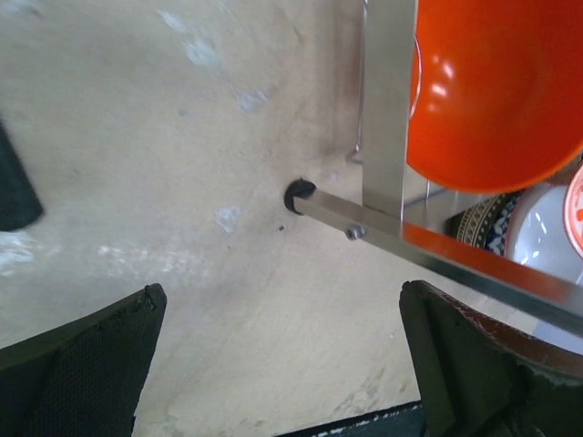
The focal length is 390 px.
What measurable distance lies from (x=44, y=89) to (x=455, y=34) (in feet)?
0.68

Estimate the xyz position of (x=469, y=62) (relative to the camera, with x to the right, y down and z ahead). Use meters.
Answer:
(0.102, -0.090, 0.220)

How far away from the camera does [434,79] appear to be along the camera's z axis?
0.23m

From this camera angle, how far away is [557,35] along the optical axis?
178 millimetres

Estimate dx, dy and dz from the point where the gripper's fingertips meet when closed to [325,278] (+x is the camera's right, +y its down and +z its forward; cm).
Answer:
(2.8, 2.1, 16.0)

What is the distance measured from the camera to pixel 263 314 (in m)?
0.28

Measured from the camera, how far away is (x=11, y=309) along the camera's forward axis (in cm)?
18.2

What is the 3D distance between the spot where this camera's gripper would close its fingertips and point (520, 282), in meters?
0.09

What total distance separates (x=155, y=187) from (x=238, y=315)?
0.11m

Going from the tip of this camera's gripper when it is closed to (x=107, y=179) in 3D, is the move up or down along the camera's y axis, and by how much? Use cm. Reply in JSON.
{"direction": "up", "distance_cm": 4.5}

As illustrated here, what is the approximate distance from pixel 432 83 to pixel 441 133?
3.0cm

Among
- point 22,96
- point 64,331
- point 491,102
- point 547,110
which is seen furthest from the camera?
point 491,102

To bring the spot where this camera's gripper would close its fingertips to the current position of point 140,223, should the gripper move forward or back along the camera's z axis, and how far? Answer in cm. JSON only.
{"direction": "forward", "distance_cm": 5.7}

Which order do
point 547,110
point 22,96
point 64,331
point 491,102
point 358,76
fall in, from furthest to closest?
point 358,76
point 491,102
point 547,110
point 22,96
point 64,331

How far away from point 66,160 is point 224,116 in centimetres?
7.9

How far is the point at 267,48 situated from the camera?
0.706 feet

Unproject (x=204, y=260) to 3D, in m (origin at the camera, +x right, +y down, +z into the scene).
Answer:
(-0.052, 0.025, 0.236)

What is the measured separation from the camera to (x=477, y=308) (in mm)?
529

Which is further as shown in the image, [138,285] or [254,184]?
[254,184]

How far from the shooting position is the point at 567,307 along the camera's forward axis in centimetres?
13.4

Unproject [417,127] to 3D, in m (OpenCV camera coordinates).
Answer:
(0.077, -0.055, 0.234)

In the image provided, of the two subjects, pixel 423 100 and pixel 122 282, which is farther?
pixel 423 100

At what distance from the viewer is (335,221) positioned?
22.5 centimetres

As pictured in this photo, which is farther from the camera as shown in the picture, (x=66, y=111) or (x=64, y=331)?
(x=66, y=111)

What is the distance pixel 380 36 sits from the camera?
7.35 inches

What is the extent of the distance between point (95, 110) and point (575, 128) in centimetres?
22.2

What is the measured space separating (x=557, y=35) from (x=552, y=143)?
0.05 metres
